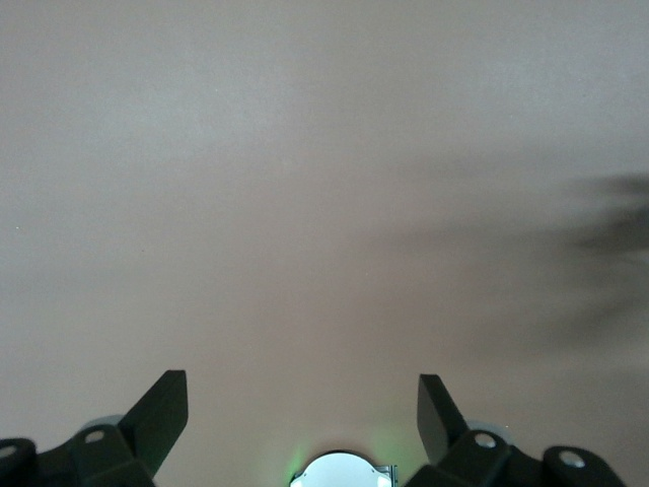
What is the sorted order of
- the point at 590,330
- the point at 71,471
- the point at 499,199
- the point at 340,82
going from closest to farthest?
the point at 71,471 → the point at 340,82 → the point at 499,199 → the point at 590,330

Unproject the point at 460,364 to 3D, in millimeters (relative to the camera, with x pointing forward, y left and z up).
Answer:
(652, -222, -195)

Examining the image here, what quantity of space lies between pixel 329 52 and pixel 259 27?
99 mm

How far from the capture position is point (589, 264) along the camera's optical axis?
602 mm

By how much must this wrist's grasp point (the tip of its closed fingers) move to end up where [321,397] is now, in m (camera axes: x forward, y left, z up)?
(0.511, 0.000, -0.195)

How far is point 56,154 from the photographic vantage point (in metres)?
0.575

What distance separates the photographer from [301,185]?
58.0cm

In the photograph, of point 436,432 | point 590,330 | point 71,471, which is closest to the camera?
point 71,471

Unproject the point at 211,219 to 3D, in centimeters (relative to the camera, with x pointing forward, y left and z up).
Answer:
(59.6, 17.6, 4.3)

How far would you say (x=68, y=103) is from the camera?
555 millimetres

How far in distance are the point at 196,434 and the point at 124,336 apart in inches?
8.68

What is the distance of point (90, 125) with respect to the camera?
0.563 m

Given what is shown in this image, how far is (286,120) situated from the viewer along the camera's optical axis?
55.6 cm

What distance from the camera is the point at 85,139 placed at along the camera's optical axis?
1.864 ft

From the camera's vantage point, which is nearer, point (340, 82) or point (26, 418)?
point (340, 82)

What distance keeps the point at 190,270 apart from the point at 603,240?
0.639 metres

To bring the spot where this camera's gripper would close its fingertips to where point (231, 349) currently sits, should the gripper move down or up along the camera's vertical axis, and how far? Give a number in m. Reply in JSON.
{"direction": "down", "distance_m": 0.107}

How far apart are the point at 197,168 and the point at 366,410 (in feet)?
1.596

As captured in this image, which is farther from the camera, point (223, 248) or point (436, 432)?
point (223, 248)

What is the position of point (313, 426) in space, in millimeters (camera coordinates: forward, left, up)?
(692, 24, -316)

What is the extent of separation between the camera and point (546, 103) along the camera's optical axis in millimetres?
542

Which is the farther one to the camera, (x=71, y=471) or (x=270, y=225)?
(x=270, y=225)

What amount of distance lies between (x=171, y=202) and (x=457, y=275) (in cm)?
45.2

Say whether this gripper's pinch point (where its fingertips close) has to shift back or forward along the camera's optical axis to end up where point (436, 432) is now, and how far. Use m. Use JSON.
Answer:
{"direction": "back", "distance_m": 0.039}

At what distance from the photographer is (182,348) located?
0.656 m

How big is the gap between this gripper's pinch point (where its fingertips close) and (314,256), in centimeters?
44.7

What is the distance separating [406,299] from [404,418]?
22.4cm
